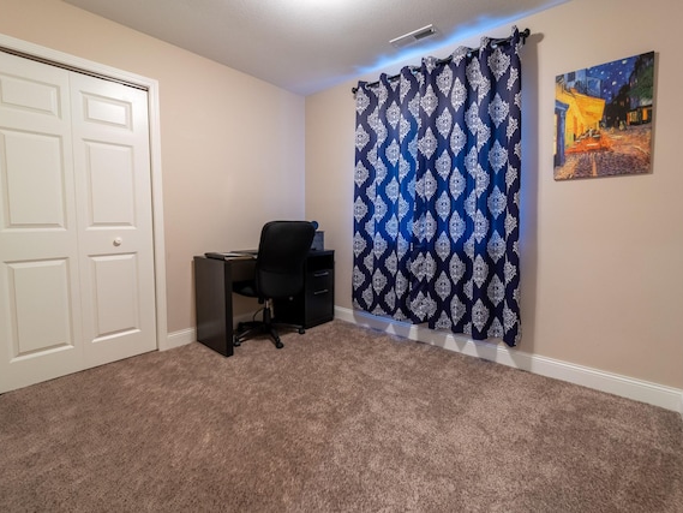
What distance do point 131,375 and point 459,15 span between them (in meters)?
3.27

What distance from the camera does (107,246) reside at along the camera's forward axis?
2317 mm

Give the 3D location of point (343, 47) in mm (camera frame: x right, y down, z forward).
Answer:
(24, -1669, 2491)

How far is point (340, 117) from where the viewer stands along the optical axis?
321cm

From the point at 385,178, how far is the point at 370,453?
6.94 ft

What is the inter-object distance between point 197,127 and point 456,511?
3.06 meters

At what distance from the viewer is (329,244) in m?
3.42

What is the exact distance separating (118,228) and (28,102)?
2.84 feet

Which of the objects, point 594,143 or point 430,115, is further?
point 430,115

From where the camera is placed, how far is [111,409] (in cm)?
177

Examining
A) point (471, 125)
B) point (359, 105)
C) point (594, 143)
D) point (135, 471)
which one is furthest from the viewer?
point (359, 105)

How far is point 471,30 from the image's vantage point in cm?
223

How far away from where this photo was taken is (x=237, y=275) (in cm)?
303

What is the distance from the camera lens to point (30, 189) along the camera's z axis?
1995mm

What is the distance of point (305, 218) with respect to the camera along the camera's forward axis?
3626 millimetres

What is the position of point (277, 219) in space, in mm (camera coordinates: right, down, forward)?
(-682, -404, 3406)

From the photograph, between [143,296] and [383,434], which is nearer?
[383,434]

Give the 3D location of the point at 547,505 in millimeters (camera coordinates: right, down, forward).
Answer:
(764, 917, 1123)

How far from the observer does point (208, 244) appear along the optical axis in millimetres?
2877

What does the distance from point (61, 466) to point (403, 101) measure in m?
3.03

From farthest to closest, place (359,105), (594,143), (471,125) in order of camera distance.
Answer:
1. (359,105)
2. (471,125)
3. (594,143)

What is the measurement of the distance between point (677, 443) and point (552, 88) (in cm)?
207

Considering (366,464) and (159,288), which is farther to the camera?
(159,288)
